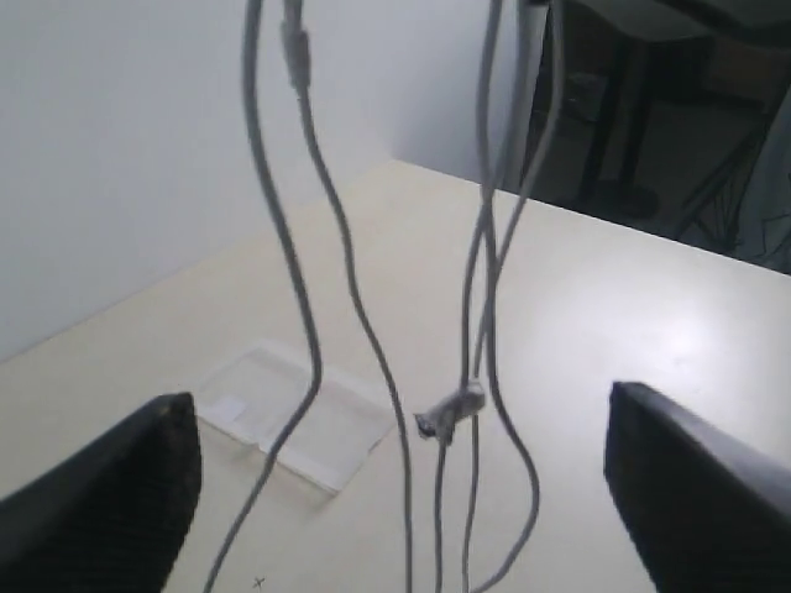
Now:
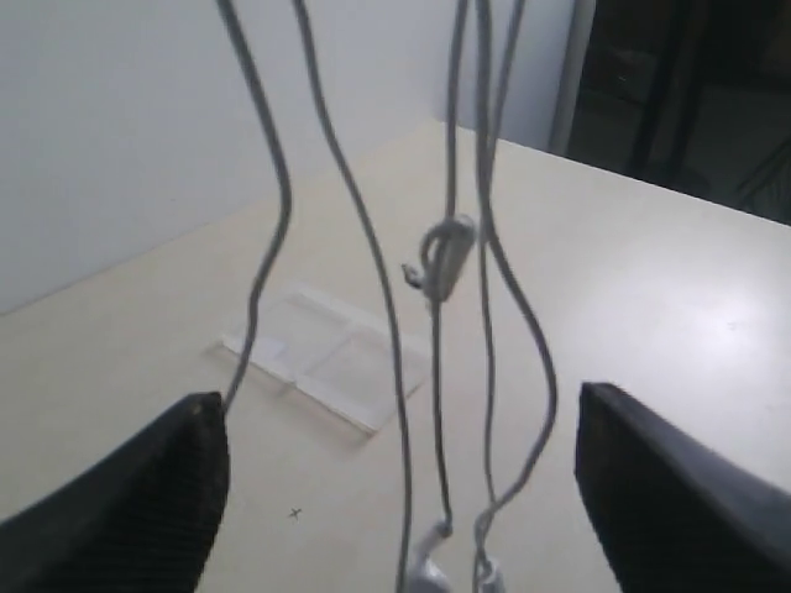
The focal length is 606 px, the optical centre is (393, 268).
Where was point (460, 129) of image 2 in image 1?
[417, 167]
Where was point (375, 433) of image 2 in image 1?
[337, 493]
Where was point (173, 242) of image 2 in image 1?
[130, 299]
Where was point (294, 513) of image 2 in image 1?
[258, 583]
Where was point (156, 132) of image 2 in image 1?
[110, 193]
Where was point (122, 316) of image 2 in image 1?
[80, 382]
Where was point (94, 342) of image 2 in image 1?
[51, 412]
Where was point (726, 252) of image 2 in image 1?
[670, 286]
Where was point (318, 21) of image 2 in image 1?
[270, 74]
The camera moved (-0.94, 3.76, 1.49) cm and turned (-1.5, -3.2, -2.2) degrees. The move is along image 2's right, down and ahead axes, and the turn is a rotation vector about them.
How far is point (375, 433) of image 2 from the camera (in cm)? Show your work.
Same point in image 1: (337, 493)
Lens distortion: small
Corrected for the turn = (337, 493) rotated by (1.5, 3.2, 2.2) degrees = (363, 473)
Disparity in y = 473 - 433 = 40 px
Pixels from centre = 473 - 268 = 205 px
Depth = (focal length * move down - pixels from centre * move ahead) / disparity = (606 * 3.76 - 205 * 1.49) / 40 = (2278.56 - 305.45) / 40 = 1973.11 / 40 = 49.3 cm
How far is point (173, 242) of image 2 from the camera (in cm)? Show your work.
Same point in image 1: (130, 299)
Lens distortion: small
Corrected for the turn = (130, 299) rotated by (1.5, 3.2, 2.2) degrees = (169, 273)
Disparity in y = 273 - 242 = 31 px
Pixels from centre = 273 - 268 = 5 px
Depth = (focal length * move down - pixels from centre * move ahead) / disparity = (606 * 3.76 - 5 * 1.49) / 31 = (2278.56 - 7.45) / 31 = 2271.11 / 31 = 73.3 cm
